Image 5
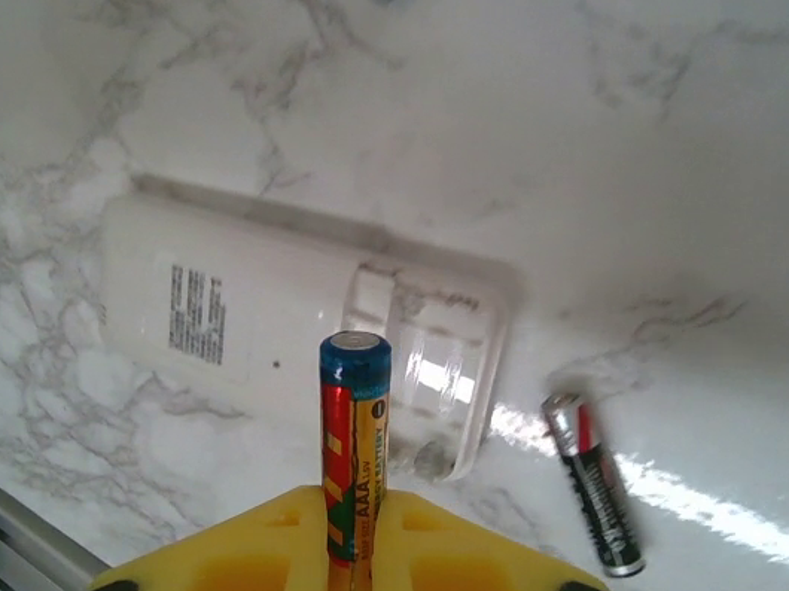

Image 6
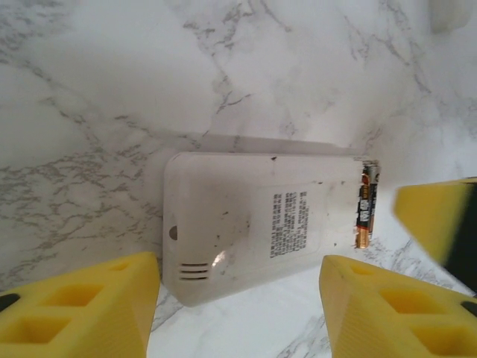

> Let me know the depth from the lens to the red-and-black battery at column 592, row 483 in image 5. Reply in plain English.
From the lens, the red-and-black battery at column 592, row 483 in image 5 is about 5.2 in away.
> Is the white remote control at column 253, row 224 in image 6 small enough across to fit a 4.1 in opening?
yes
